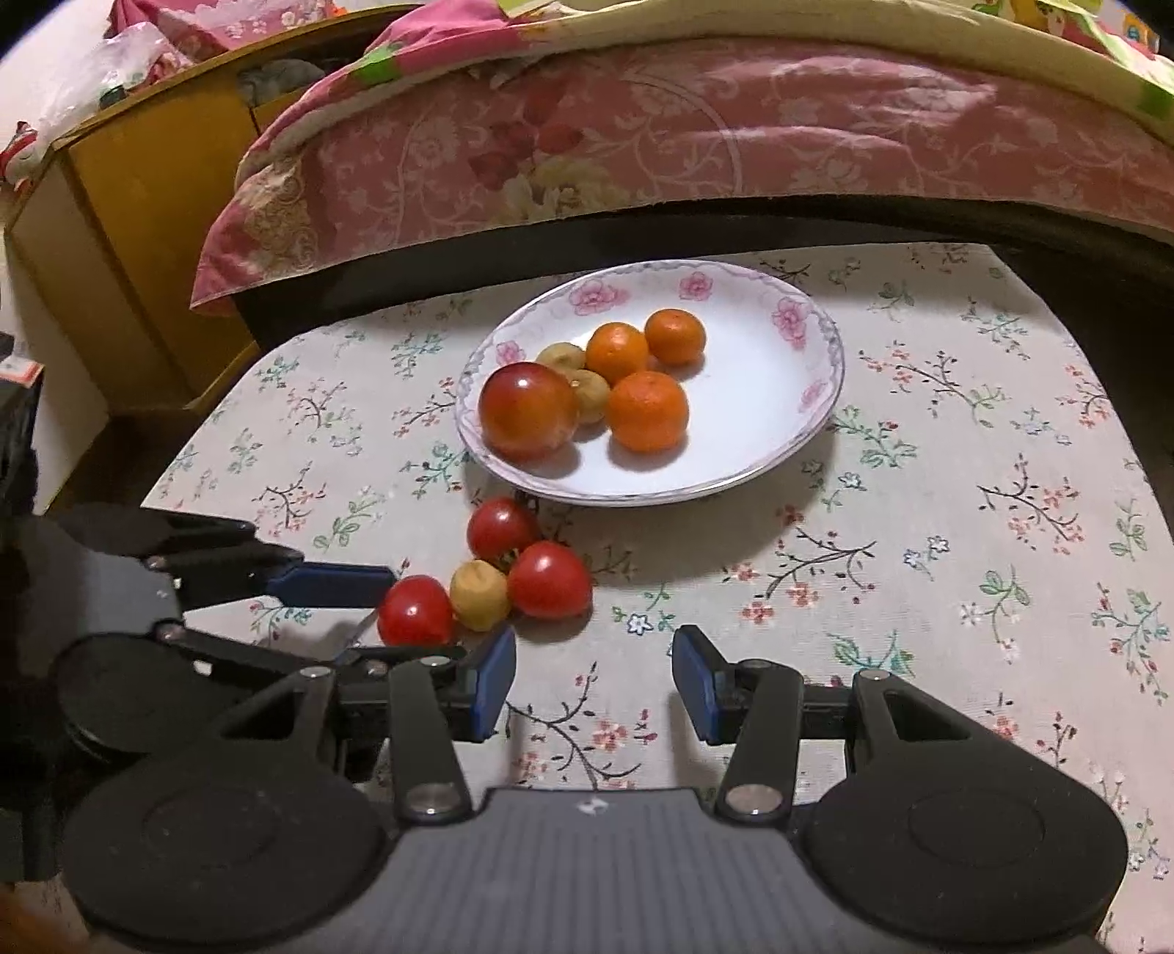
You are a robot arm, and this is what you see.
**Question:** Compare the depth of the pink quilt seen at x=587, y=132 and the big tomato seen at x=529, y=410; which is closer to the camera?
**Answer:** big tomato

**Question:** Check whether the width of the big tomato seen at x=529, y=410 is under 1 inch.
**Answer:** no

